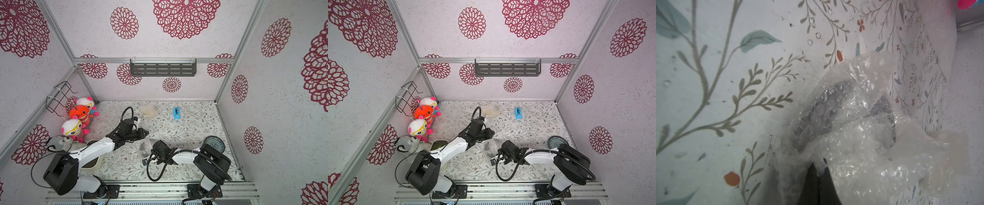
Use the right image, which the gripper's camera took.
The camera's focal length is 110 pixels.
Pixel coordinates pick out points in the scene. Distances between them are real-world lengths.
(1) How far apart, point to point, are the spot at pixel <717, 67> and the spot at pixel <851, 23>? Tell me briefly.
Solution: ~13.5 centimeters
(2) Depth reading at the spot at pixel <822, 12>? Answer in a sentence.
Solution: The camera is 11.1 centimeters from the spot at pixel <822, 12>.
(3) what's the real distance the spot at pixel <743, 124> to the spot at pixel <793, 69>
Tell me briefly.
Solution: Close to 5.3 centimeters.
